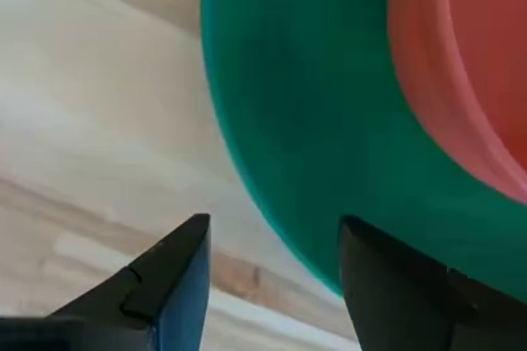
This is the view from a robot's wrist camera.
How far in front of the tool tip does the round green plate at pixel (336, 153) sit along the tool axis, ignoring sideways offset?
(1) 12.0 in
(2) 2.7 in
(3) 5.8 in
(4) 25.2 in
2
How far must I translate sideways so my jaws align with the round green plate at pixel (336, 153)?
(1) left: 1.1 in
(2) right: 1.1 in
2
